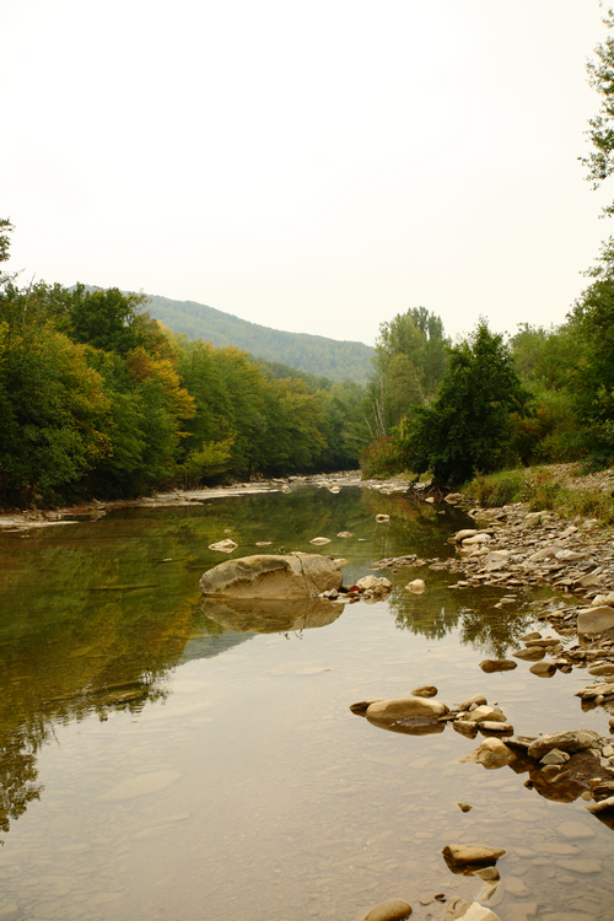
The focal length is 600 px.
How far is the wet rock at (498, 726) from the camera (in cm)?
449.6
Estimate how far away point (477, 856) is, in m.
3.053
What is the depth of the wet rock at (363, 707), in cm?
519.5
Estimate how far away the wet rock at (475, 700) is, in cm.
505.1
